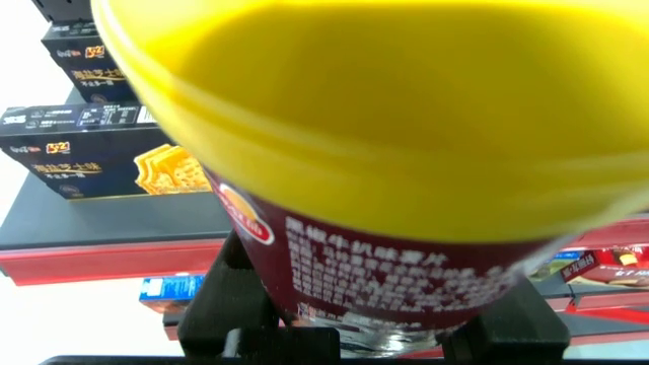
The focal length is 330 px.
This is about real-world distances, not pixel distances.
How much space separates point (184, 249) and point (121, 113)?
0.468 ft

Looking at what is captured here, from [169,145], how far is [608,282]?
2.858 ft

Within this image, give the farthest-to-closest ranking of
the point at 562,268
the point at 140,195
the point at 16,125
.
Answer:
the point at 562,268, the point at 140,195, the point at 16,125

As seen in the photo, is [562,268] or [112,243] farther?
[562,268]

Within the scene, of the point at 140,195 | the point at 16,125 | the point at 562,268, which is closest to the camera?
the point at 16,125

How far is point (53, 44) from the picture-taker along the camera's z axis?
347 millimetres

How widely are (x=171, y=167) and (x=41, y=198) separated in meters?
0.159

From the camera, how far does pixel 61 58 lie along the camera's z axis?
0.359 meters

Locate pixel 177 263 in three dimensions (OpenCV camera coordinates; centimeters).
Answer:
(-15.6, 8.1, 34.6)

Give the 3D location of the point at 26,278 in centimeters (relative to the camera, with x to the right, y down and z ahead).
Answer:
(-30.9, 9.5, 33.7)

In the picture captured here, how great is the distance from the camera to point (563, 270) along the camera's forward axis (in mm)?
724

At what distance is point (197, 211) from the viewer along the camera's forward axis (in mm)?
352

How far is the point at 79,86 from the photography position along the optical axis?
393 mm

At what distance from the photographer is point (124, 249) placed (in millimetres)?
329

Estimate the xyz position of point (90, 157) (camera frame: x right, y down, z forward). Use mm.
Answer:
(-214, -26, 298)

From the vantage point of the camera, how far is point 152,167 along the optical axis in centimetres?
31.8

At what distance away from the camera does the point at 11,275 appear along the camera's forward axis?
0.332 metres

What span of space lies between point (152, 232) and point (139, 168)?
0.219ft

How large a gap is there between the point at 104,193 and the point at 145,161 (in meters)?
0.077

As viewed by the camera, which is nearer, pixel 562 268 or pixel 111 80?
pixel 111 80

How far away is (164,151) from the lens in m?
0.301

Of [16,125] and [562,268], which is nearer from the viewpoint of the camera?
[16,125]
